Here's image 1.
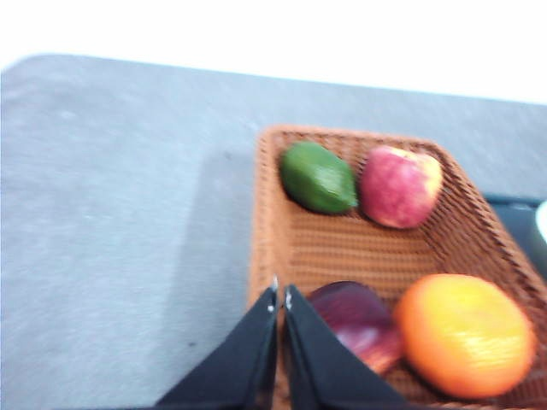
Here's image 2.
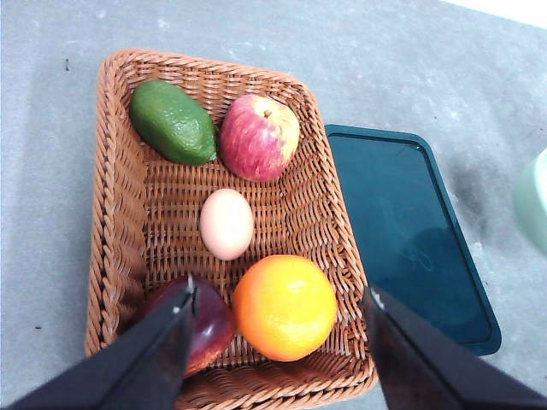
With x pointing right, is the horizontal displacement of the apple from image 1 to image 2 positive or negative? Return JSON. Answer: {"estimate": "negative"}
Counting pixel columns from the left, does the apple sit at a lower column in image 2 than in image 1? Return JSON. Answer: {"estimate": "yes"}
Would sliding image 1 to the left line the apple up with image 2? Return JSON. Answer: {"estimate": "yes"}
